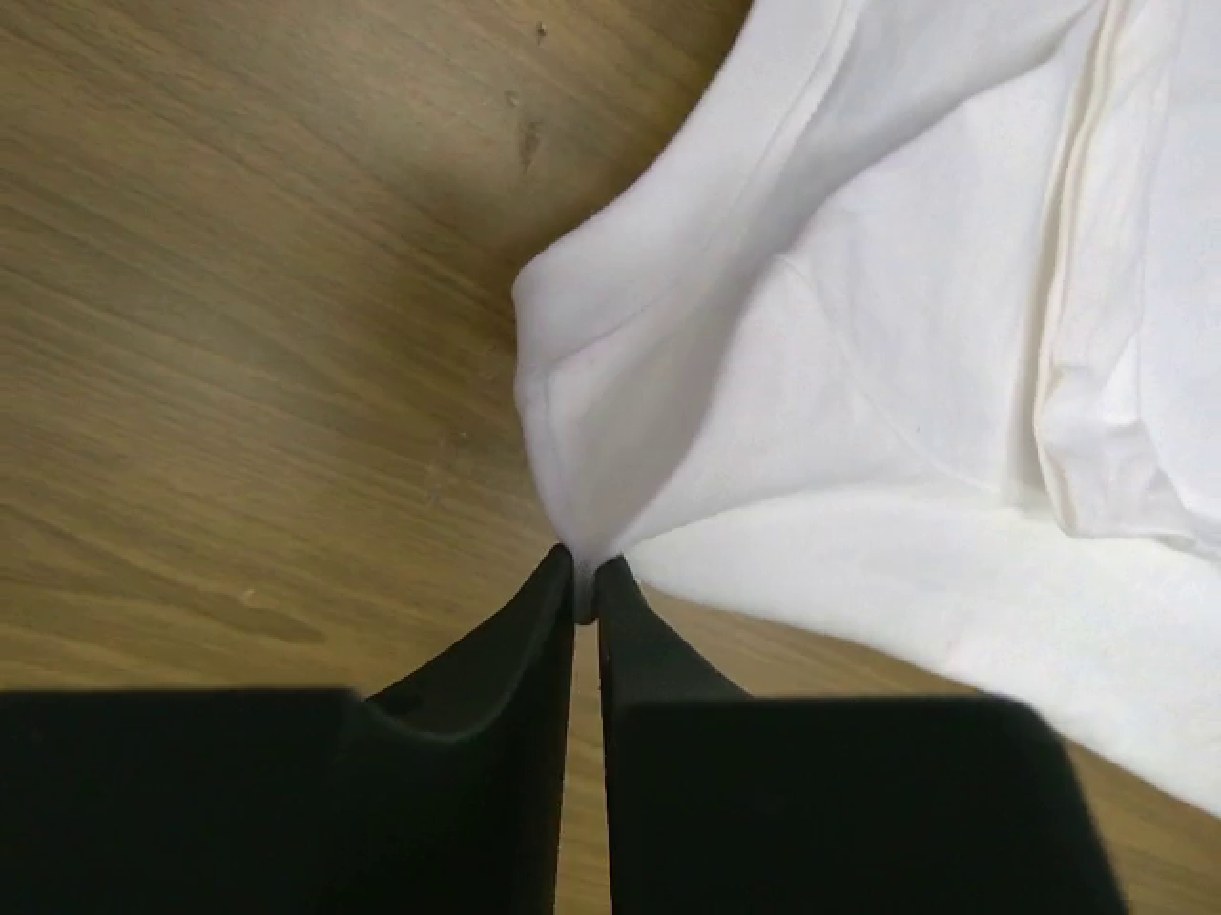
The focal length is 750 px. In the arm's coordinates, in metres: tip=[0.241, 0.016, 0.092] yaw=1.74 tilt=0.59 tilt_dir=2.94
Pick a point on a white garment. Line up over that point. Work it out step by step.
White garment: at (888, 338)
Where the gripper would land: (542, 472)
Gap right in the image ≈ 0.110 m
Gap up in the image ≈ 0.030 m
Image right, in the arm's axes = (cos(yaw), sin(yaw)) = (cos(1.74), sin(1.74)) = (-0.168, 0.986)
Image up, in the arm's axes = (-sin(yaw), cos(yaw)) = (-0.986, -0.168)
Move = gap right · image right + gap up · image up = 0.110 · (-0.168, 0.986) + 0.030 · (-0.986, -0.168) = (-0.048, 0.103) m
Target = tip + move = (0.241, 0.016) + (-0.048, 0.103) = (0.193, 0.119) m
Distance to move = √((-0.048)² + 0.103²) = 0.114 m
Lined up before the move (within 0.02 m)? 0.114 ≥ 0.02, so no
